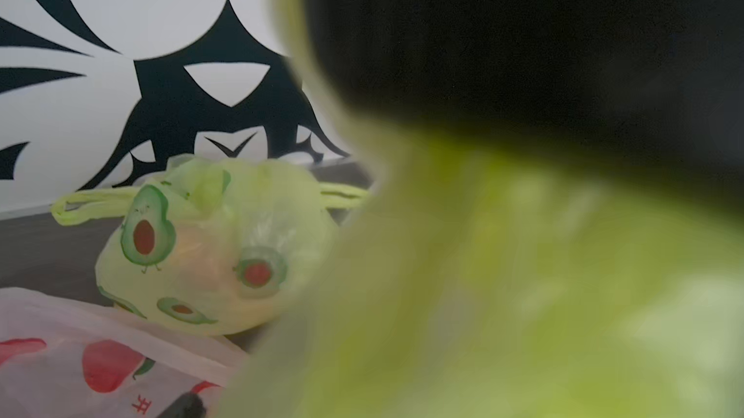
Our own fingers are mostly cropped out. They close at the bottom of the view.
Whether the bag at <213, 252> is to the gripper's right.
no
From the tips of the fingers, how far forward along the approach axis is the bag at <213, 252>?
7 inches
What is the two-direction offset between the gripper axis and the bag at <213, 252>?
4 inches to the left, then 2 inches down
